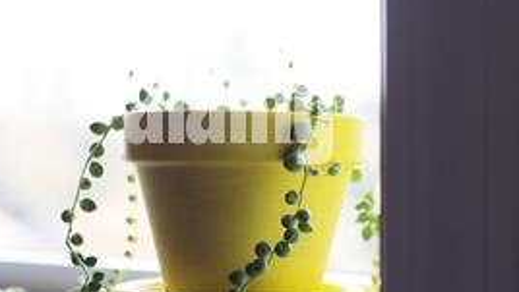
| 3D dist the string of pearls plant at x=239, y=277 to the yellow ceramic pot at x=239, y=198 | 53 millimeters |
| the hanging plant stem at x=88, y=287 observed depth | 833 millimeters |
